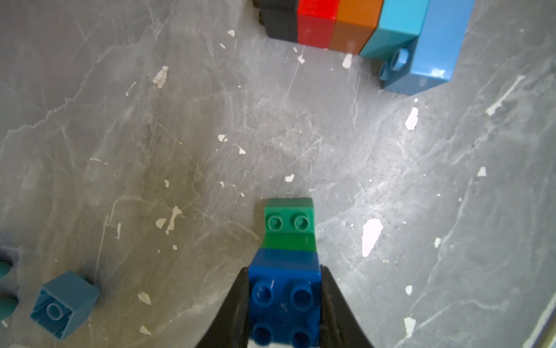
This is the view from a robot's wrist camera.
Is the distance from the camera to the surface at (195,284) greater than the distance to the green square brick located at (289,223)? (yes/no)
Yes.
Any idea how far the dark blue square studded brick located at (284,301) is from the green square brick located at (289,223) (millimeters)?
42 millimetres.
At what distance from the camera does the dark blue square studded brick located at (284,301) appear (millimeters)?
80 millimetres.
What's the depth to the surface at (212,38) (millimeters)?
131 millimetres.
